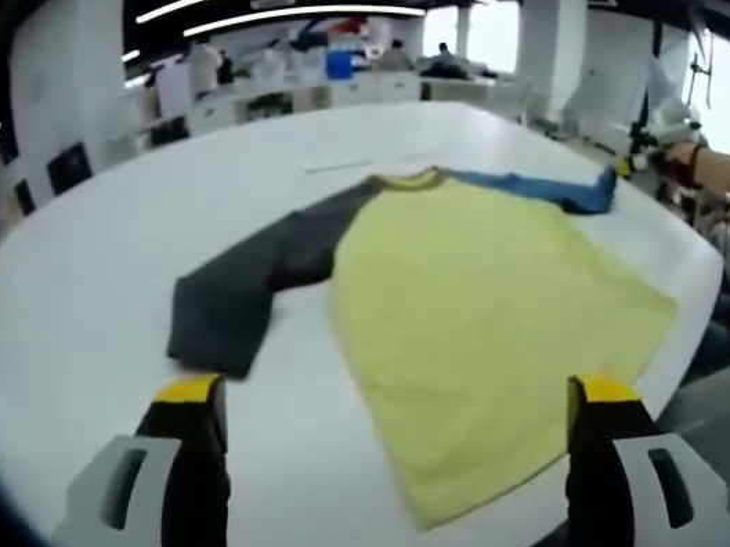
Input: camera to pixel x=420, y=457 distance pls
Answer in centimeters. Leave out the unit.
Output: 16.2
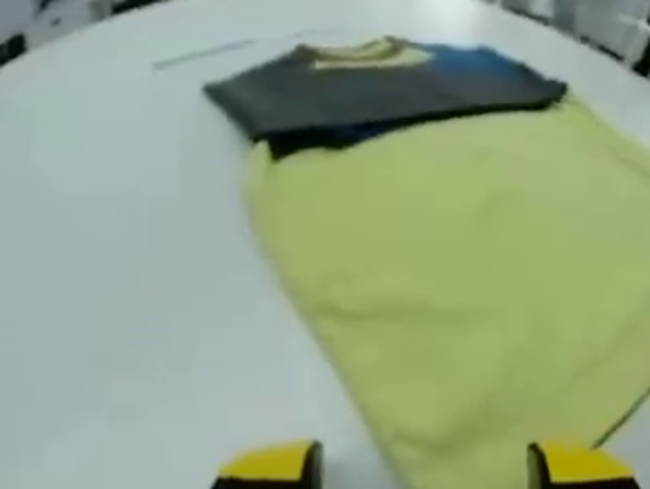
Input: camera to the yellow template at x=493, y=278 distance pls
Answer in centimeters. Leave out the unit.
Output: 18.2
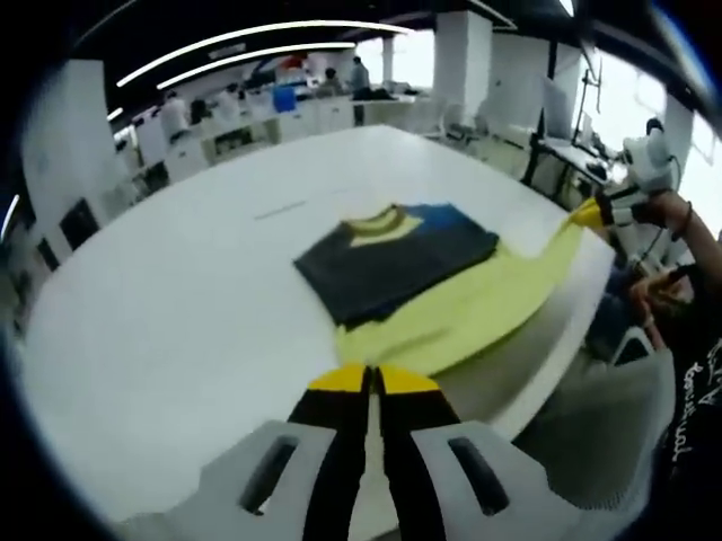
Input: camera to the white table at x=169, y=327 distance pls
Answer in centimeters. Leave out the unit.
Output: 29.1
